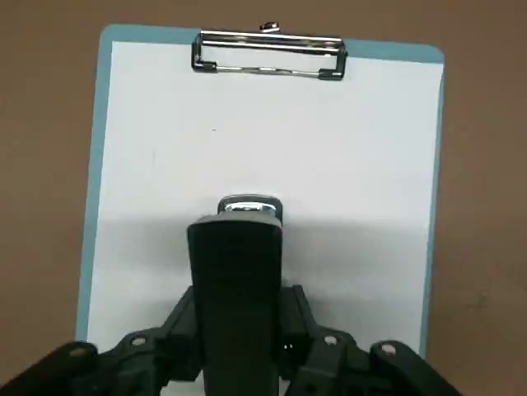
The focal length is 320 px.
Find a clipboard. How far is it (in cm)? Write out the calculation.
Location: (333, 134)
Edges: (88, 180), (435, 202)
Size in the image = sqrt((435 - 88)^2 + (202 - 180)^2) = 348 px
Actual size: about 22.1 cm
Depth = focal length * actual size / size in the image = 320 * 22.1 / 348 = 20.3 cm
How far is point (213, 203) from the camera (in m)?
0.20
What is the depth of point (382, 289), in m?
0.20
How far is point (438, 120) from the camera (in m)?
0.20
